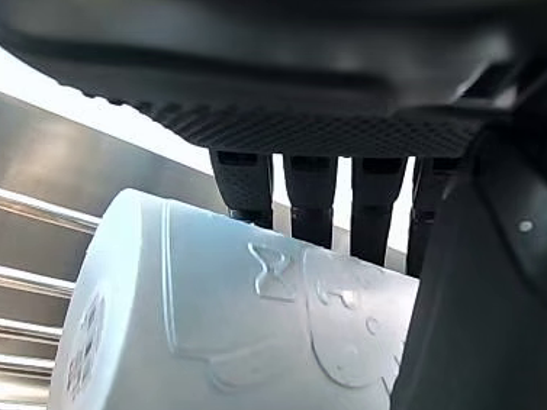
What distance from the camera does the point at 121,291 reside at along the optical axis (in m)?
0.080

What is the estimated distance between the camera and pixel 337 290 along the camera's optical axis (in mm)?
95

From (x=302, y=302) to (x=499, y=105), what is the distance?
5.5 cm

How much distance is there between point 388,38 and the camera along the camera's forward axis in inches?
1.79

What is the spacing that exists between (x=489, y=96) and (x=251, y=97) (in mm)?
29

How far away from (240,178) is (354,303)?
0.164ft

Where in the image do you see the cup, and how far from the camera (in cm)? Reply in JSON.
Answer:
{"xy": [214, 348], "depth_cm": 7.8}

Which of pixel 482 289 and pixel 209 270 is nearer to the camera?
pixel 482 289

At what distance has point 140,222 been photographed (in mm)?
88

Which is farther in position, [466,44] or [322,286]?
[322,286]

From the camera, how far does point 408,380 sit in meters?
0.056

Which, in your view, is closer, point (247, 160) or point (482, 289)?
point (482, 289)

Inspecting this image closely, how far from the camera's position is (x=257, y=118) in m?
0.075

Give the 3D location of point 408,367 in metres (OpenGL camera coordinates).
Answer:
(0.019, -0.023, -0.057)

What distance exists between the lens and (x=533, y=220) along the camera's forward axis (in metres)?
0.041

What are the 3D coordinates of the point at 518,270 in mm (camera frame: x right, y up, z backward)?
(26, -7, -42)

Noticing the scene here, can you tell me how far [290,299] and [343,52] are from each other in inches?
2.12

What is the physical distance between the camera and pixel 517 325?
0.042 meters
